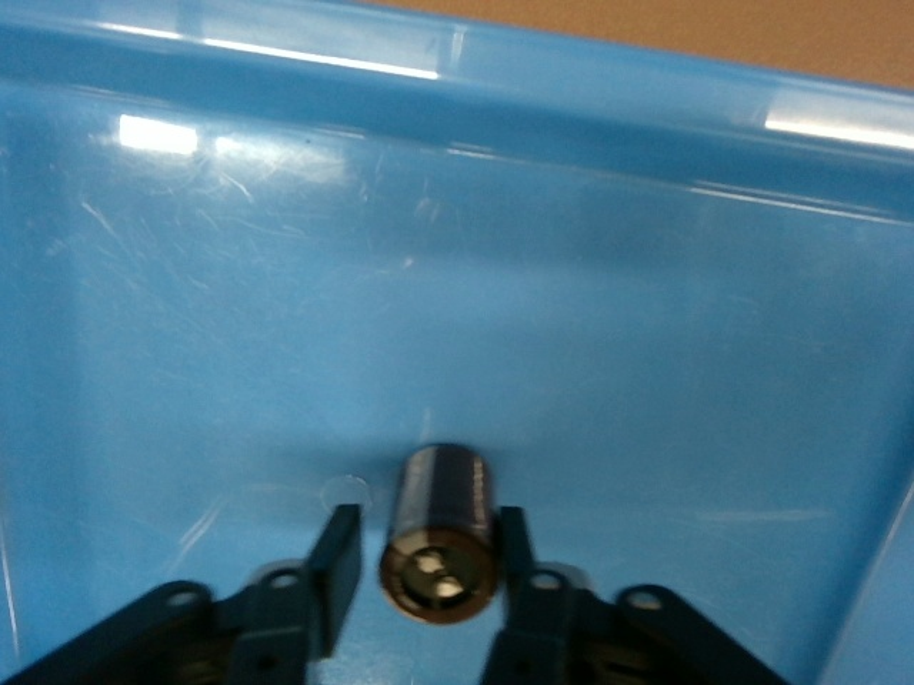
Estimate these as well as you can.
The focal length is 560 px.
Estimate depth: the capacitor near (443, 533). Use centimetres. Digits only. 13.1
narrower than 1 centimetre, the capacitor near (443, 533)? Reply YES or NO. NO.
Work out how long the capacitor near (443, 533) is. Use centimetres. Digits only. 4.9
